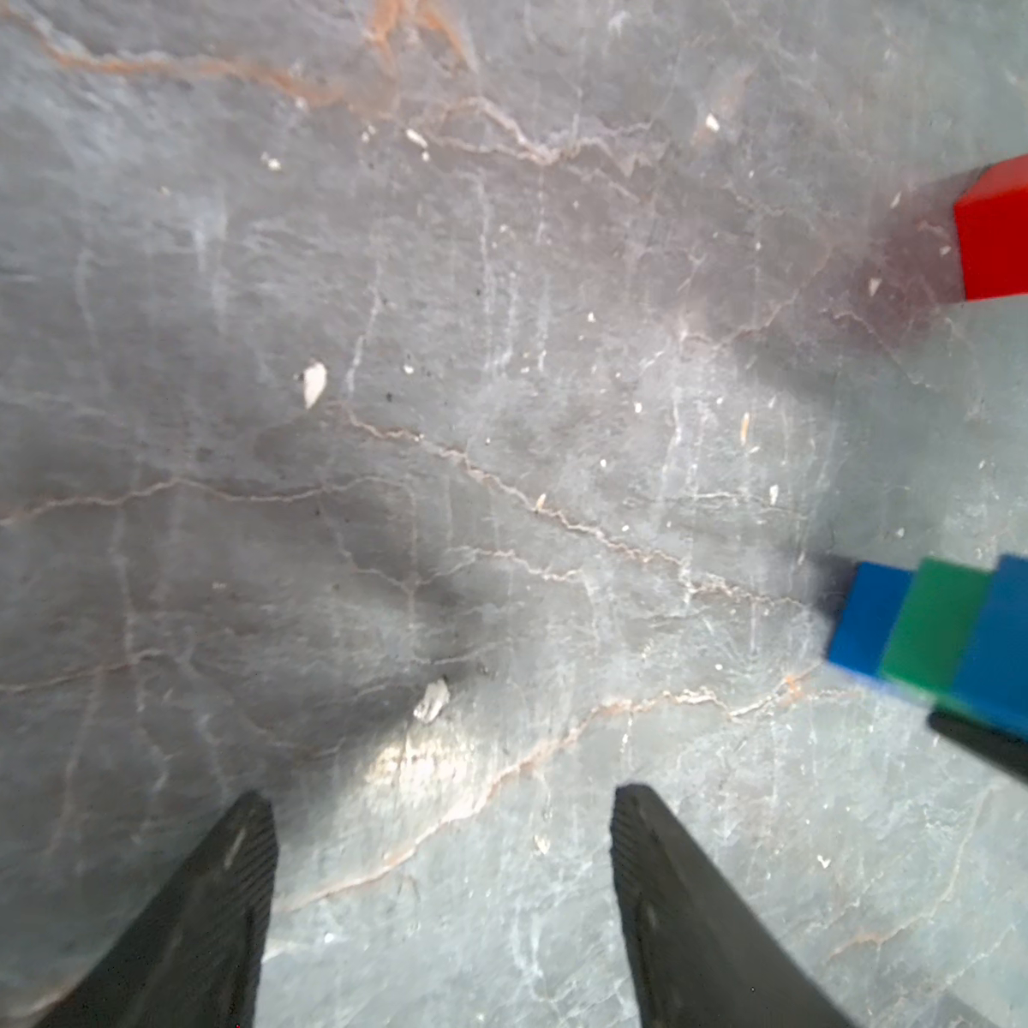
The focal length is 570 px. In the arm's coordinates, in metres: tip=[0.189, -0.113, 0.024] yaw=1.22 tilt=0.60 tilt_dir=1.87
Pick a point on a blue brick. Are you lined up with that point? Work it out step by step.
Blue brick: pixel (880, 583)
Where the gripper would land, going straight down: (396, 776)
Gap right in the picture ≈ 0.155 m
Gap up in the picture ≈ 0.017 m
Picture right, in the arm's axes = (cos(yaw), sin(yaw)) = (cos(1.22), sin(1.22)) = (0.344, 0.939)
Picture up, in the arm's axes = (-sin(yaw), cos(yaw)) = (-0.939, 0.344)
Move = gap right × picture right + gap up × picture up = 0.155 × (0.344, 0.939) + 0.017 × (-0.939, 0.344) = (0.037, 0.151) m
New position = tip + move = (0.189, -0.113) + (0.037, 0.151) = (0.226, 0.038) m
Distance to move = √(0.037² + 0.151²) = 0.155 m
Lined up (within 0.02 m)? 0.155 ≥ 0.02, so no
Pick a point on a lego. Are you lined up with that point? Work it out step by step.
Lego: pixel (1017, 205)
Where the gripper would land, going straight down: (396, 776)
Gap right in the picture ≈ 0.196 m
Gap up in the picture ≈ 0.122 m
Picture right, in the arm's axes = (cos(yaw), sin(yaw)) = (cos(1.22), sin(1.22)) = (0.344, 0.939)
Picture up, in the arm's axes = (-sin(yaw), cos(yaw)) = (-0.939, 0.344)
Move = gap right × picture right + gap up × picture up = 0.196 × (0.344, 0.939) + 0.122 × (-0.939, 0.344) = (-0.047, 0.226) m
New position = tip + move = (0.189, -0.113) + (-0.047, 0.226) = (0.142, 0.113) m
Distance to move = √((-0.047)² + 0.226²) = 0.231 m
Lined up (within 0.02 m)? 0.231 ≥ 0.02, so no
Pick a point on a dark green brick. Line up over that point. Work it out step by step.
Dark green brick: pixel (942, 605)
Where the gripper would land, going straight down: (396, 776)
Gap right in the picture ≈ 0.146 m
Gap up in the picture ≈ 0.016 m
Picture right, in the arm's axes = (cos(yaw), sin(yaw)) = (cos(1.22), sin(1.22)) = (0.344, 0.939)
Picture up, in the arm's axes = (-sin(yaw), cos(yaw)) = (-0.939, 0.344)
Move = gap right × picture right + gap up × picture up = 0.146 × (0.344, 0.939) + 0.016 × (-0.939, 0.344) = (0.035, 0.143) m
New position = tip + move = (0.189, -0.113) + (0.035, 0.143) = (0.224, 0.030) m
Distance to move = √(0.035² + 0.143²) = 0.147 m
Lined up to begin with (within 0.02 m)? 0.147 ≥ 0.02, so no
